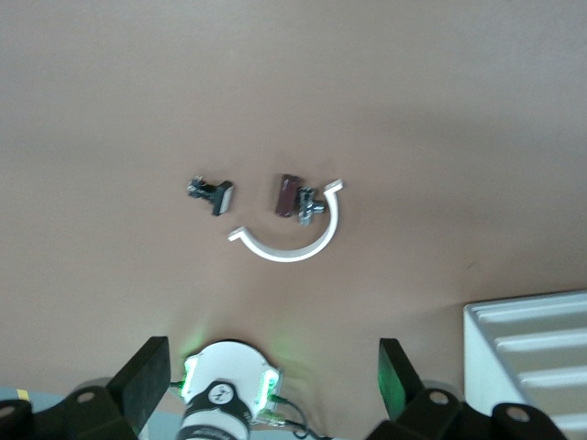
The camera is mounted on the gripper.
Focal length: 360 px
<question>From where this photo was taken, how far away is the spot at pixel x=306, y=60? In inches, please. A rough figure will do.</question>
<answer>18</answer>
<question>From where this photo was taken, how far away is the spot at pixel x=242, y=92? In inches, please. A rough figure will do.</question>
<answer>19</answer>
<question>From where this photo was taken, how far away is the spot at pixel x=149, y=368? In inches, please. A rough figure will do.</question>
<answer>5</answer>
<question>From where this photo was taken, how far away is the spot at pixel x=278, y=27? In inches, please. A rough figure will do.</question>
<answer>18</answer>
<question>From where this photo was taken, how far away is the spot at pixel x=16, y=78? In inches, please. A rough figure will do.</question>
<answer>20</answer>
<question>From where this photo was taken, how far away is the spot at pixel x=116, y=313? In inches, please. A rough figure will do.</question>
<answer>27</answer>
